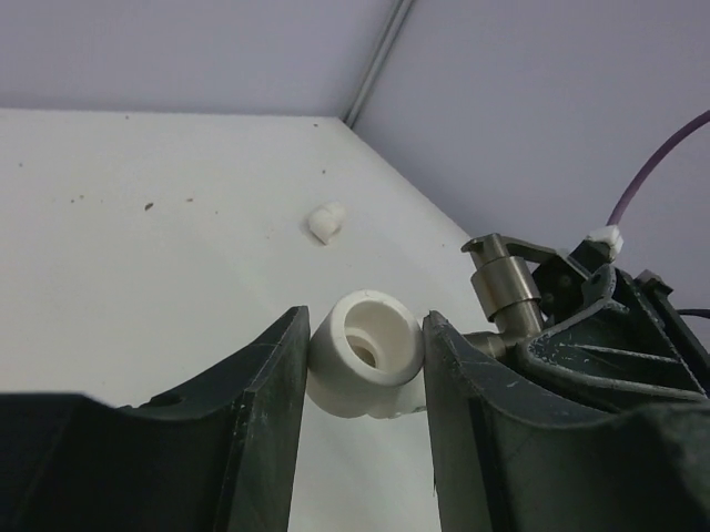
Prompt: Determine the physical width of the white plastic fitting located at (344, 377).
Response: I'd estimate 3.5 centimetres.

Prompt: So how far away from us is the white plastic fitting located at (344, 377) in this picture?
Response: 12.6 centimetres or so.

